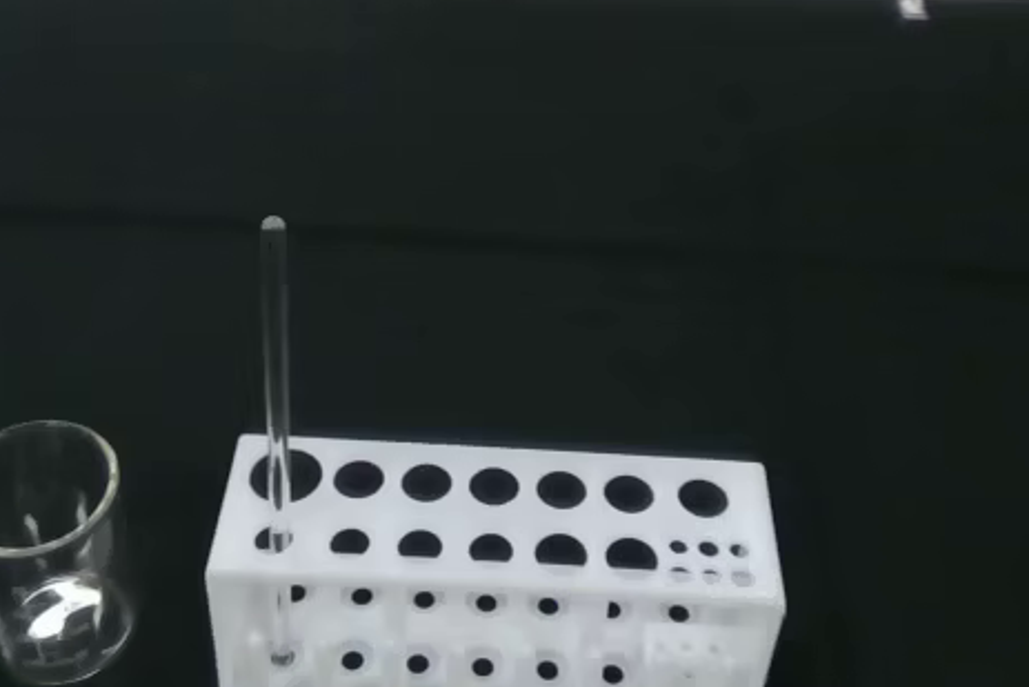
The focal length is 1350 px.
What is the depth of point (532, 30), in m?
1.020
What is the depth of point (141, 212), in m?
0.824
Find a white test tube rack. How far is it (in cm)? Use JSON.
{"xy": [496, 579], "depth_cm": 53.6}
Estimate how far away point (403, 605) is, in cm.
54.6
